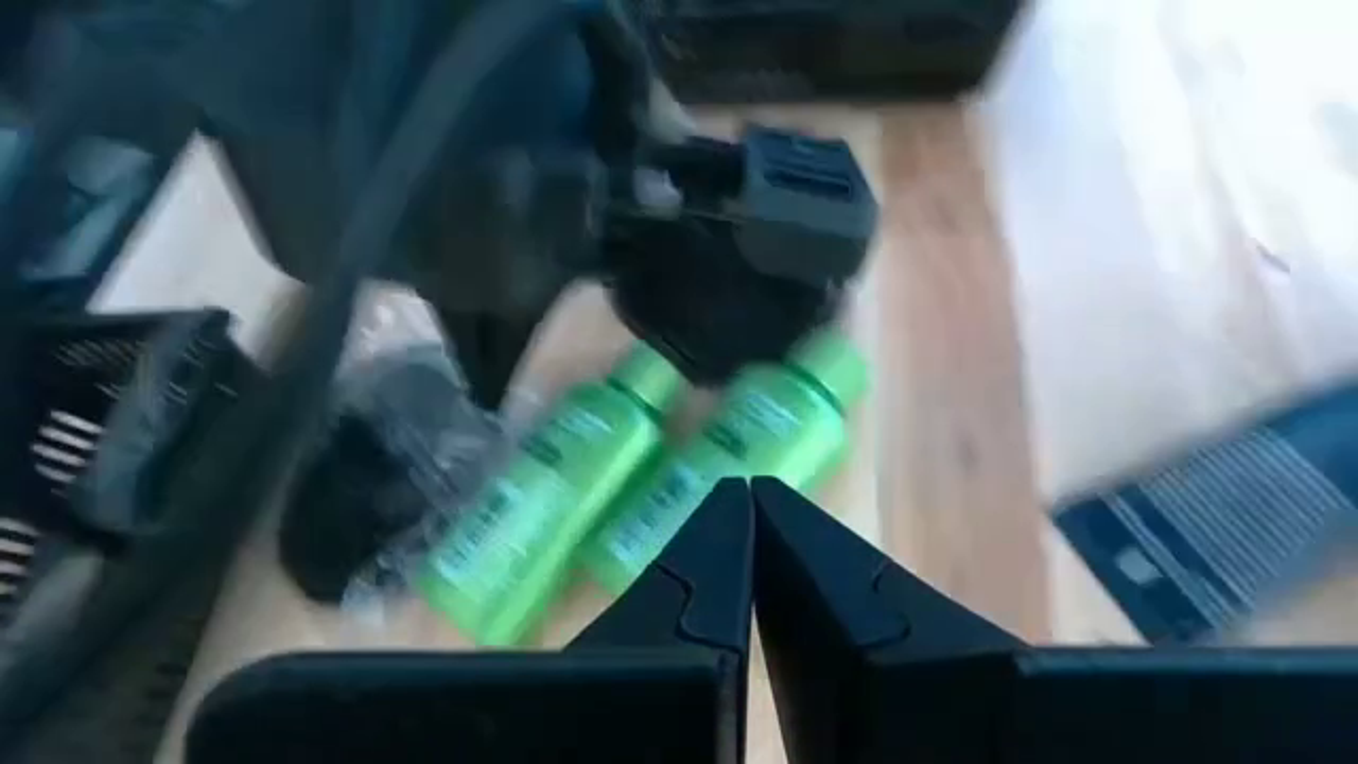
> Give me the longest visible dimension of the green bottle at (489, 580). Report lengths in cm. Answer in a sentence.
The longest visible dimension of the green bottle at (489, 580) is 9.7 cm.
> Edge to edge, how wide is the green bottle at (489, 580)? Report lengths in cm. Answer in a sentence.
For the green bottle at (489, 580), the width is 3.1 cm.
